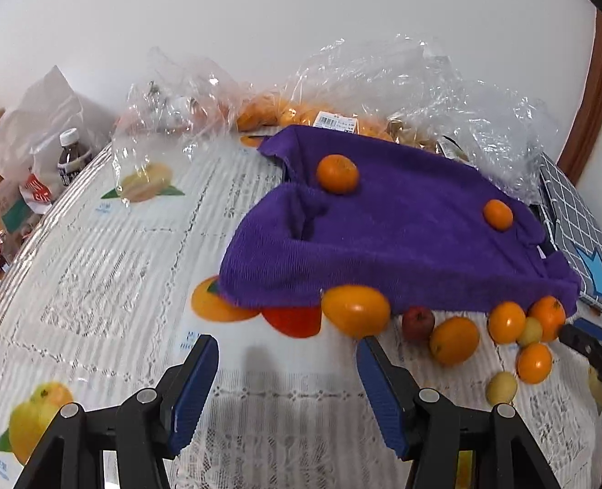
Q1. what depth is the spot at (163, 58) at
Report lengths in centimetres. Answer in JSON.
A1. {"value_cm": 21.9}

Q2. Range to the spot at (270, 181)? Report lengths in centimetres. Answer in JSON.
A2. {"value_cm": 28.0}

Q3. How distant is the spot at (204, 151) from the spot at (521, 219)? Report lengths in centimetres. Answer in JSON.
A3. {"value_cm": 41.5}

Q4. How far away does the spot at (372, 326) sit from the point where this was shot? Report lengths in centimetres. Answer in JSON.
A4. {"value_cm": 15.5}

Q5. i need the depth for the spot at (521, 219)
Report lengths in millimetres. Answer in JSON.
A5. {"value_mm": 291}

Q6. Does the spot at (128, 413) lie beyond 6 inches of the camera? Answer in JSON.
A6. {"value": false}

